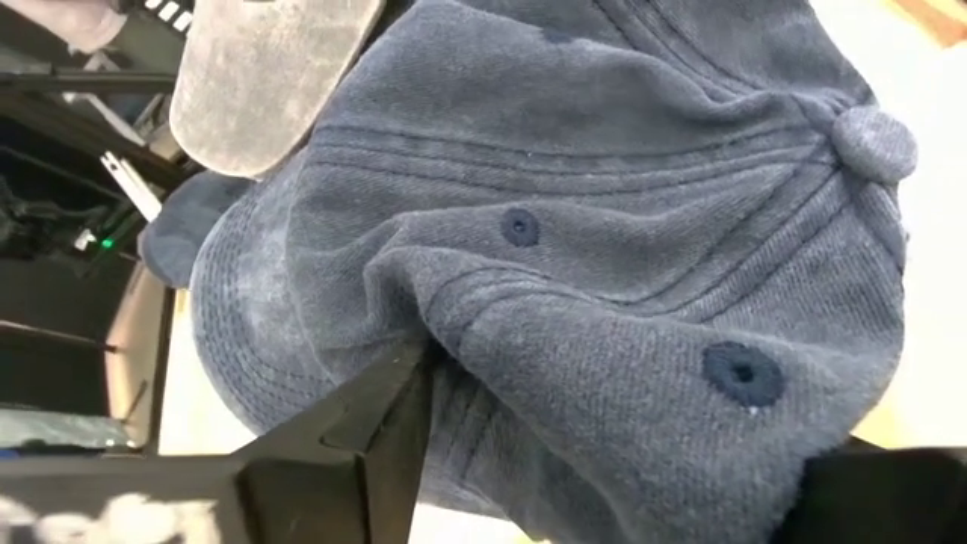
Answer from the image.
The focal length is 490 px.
From the tips of the fingers, how far forward along the approach axis is the small button at (874, 142)?
1.4 centimeters.
From the tips of the fingers, how far forward along the approach axis is the brim at (269, 50)?
11.3 centimeters.
From the tips of the fingers, how far forward along the approach axis is the grey hat at (582, 195)?
2.3 centimeters.
Say whether the grey hat at (582, 195) is left of the gripper. Reply YES or NO.
NO.
Find the left/right offset of the brim at (269, 50) relative to the tips of the gripper.
Left 9.3 centimeters.
What side-to-side motion aligns the claw with the small button at (874, 142)?
Right 7.6 centimeters.
Where does the grey hat at (582, 195) lie vertically with respect to the gripper's line of approach, according to the wrist camera?
Up 3.0 centimeters.
